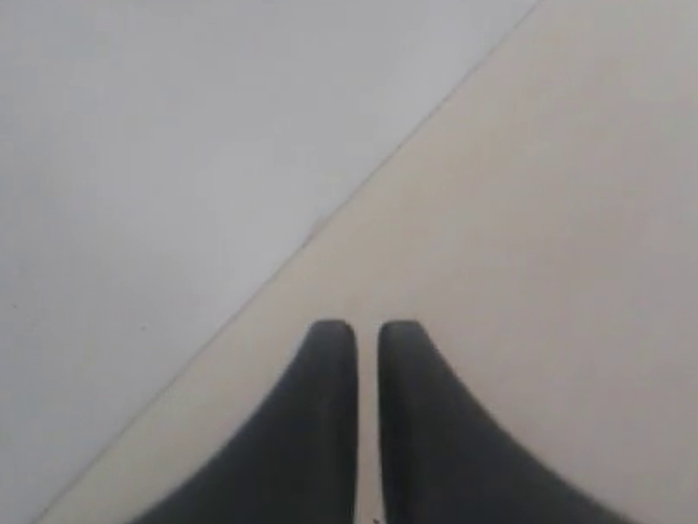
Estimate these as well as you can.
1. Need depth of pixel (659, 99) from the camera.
57.1 cm
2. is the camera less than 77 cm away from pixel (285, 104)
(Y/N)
Y
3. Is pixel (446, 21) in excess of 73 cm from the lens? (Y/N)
N
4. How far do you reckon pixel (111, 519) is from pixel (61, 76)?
20.4 cm
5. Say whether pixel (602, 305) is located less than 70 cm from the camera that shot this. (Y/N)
Y
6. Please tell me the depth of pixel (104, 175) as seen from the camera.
36.0 cm
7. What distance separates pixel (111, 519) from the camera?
40.5 cm
